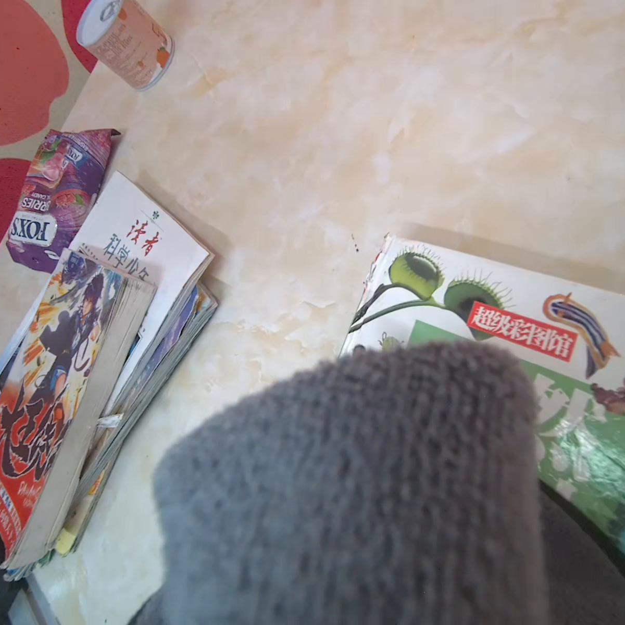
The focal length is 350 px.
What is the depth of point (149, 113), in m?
0.40
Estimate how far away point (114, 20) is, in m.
0.36
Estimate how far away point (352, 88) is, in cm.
28.5
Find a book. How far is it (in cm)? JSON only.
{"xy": [88, 317], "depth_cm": 28.7}
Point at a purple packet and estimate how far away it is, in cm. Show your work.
Position in the image: (63, 180)
Endpoints: (30, 268), (81, 132)
Apparent size = sqrt((81 - 30)**2 + (268 - 132)**2) = 145 px
Physical size ~ 16.0 cm
Depth = focal length * physical size / apparent size = 350 * 16.0 / 145 = 38.6 cm
